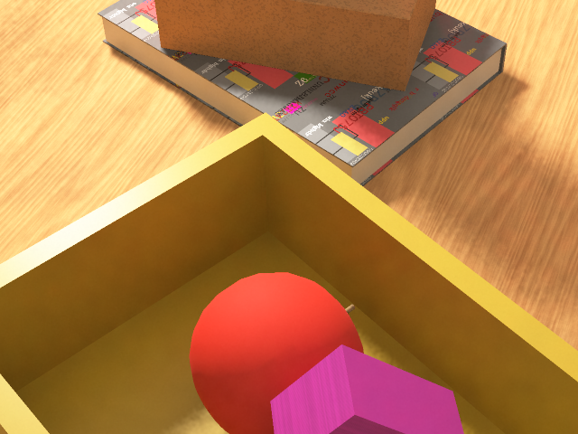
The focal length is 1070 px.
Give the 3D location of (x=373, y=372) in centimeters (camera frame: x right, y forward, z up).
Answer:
(3.3, 41.1, -6.0)

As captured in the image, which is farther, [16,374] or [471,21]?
[471,21]

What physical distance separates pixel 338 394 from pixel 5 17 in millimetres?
457

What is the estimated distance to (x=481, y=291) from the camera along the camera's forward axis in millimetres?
469

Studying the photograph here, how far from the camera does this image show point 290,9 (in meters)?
0.626

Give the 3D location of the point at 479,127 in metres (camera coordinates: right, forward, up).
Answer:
(0.117, 0.656, 0.055)

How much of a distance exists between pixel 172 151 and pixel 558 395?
293 millimetres

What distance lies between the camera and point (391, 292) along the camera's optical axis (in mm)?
520

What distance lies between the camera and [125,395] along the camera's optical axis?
1.713 ft

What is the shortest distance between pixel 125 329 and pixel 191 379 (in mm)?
48

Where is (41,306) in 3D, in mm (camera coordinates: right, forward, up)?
(-116, 503, -42)

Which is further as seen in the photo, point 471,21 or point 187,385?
point 471,21

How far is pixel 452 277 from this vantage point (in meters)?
0.475

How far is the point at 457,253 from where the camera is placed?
1.918ft

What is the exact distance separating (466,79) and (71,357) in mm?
296

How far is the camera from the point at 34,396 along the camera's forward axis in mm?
523

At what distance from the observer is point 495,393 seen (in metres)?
0.491

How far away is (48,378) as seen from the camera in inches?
20.88

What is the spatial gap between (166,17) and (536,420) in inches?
13.31

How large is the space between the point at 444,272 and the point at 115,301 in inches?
6.68
